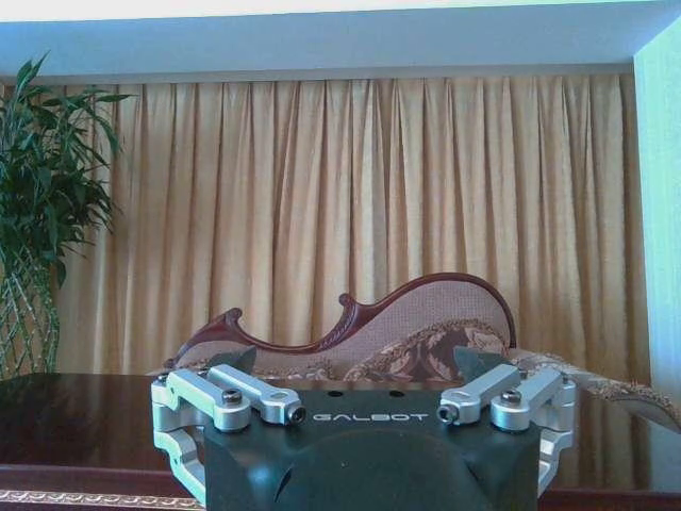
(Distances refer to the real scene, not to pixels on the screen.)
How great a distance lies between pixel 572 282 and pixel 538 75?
52.88 inches

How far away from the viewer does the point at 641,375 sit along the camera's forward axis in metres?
2.467

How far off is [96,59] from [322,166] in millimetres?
1431

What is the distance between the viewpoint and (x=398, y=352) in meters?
1.781

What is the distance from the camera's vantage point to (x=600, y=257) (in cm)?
257.8

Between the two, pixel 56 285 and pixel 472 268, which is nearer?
pixel 56 285

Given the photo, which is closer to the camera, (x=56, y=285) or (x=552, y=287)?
(x=56, y=285)

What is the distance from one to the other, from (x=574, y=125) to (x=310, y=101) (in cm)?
169.1

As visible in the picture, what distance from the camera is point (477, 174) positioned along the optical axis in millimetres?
2631

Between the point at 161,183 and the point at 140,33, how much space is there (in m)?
0.919

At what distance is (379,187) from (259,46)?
1.057 m

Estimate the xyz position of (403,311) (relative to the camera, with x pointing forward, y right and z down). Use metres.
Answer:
(2.014, 0.327, 0.256)

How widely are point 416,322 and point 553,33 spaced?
1.598m

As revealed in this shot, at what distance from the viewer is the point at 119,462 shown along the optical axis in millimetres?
476

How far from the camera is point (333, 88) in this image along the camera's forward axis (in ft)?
8.911

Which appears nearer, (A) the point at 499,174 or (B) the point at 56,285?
(B) the point at 56,285

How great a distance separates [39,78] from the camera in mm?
2562

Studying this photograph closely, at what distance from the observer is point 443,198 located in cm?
264.7

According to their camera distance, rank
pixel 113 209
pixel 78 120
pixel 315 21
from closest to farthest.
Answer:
pixel 315 21, pixel 78 120, pixel 113 209

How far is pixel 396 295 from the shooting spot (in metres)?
2.070

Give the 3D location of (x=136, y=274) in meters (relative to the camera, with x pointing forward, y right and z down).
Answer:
(2.682, -1.288, 0.102)

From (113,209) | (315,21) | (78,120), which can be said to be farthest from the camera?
(113,209)

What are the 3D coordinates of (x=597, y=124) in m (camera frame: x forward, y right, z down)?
(2.638, 1.668, -0.858)
